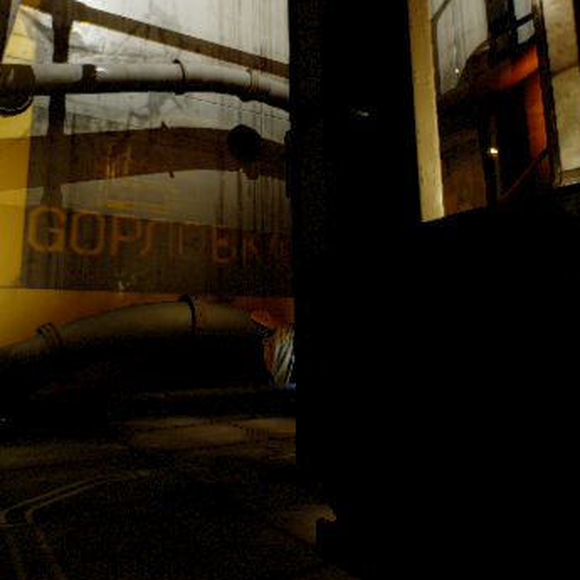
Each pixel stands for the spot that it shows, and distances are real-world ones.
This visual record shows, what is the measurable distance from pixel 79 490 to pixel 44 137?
7178mm

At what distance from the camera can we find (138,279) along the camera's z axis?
9.88 m

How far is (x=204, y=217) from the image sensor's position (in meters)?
10.7

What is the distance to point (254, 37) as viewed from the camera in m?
11.7

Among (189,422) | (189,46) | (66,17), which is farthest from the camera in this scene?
(189,46)

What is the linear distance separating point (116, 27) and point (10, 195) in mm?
3977

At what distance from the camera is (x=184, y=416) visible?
312 inches

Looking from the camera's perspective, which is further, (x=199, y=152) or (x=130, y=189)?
(x=199, y=152)

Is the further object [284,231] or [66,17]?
[284,231]

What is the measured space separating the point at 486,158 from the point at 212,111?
5718 mm

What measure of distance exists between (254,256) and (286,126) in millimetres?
3166

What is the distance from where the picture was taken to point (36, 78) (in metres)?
7.99

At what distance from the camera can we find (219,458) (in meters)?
5.09

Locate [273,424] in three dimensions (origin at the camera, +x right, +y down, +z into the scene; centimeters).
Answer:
(-24, 168, 709)

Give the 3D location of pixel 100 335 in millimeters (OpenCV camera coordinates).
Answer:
(-2921, 657, 8207)

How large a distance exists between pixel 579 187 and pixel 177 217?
31.6 feet

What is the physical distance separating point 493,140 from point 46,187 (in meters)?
8.66

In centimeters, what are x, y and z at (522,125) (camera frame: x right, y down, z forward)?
(439, -317, 1016)

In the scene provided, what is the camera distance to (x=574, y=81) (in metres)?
6.81

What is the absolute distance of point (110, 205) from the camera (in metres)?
9.69

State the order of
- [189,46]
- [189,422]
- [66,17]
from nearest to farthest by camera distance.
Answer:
[189,422] → [66,17] → [189,46]

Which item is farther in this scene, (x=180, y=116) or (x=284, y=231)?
(x=284, y=231)

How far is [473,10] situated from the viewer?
1129 cm
